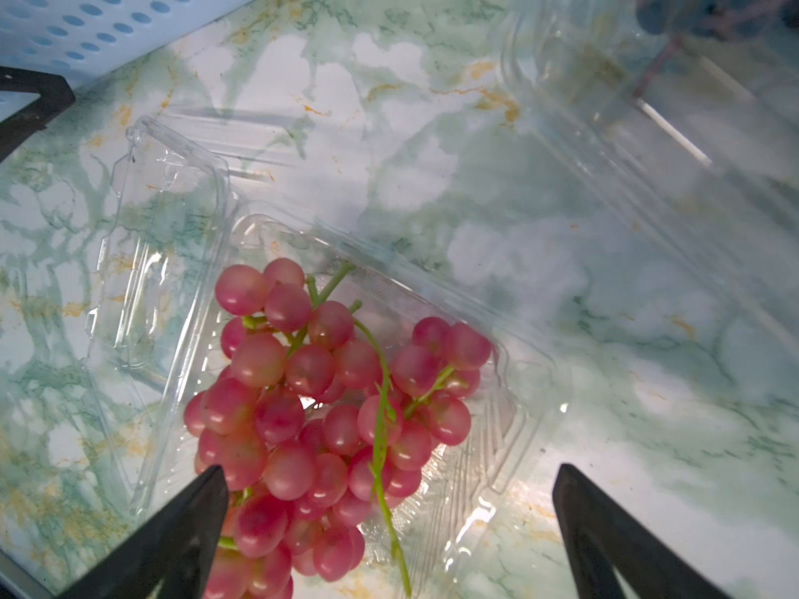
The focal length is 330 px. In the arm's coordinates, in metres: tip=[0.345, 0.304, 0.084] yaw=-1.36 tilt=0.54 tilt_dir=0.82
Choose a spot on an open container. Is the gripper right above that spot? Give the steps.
Open container: pixel (496, 440)
Spot straight below the gripper: (415, 426)
Error right in the picture ~ 0.030 m
Error up in the picture ~ -0.014 m
Picture right, in the arm's axes = (cos(yaw), sin(yaw)) = (cos(-1.36), sin(-1.36)) = (0.209, -0.978)
Picture up, in the arm's axes = (-sin(yaw), cos(yaw)) = (0.978, 0.209)
Move = error right * picture right + error up * picture up = 0.030 * (0.209, -0.978) + (-0.014) * (0.978, 0.209) = (-0.007, -0.032) m
Target = tip + move = (0.345, 0.304) + (-0.007, -0.032) = (0.338, 0.272) m
Length of the move = sqrt((-0.007)**2 + (-0.032)**2) = 0.033 m
Lined up (within 0.02 m)? 0.033 >= 0.02, so no
